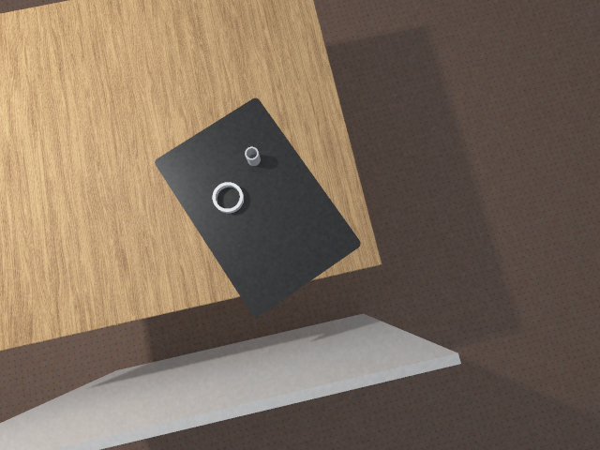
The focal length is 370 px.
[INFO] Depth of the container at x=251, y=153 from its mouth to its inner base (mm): 55 mm
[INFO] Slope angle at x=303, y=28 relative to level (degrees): 0°
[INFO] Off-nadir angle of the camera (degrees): 9°
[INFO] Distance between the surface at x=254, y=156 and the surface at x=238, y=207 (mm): 178 mm
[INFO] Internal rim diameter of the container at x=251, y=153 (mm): 33 mm
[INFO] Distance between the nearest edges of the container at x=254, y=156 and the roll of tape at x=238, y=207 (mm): 82 mm
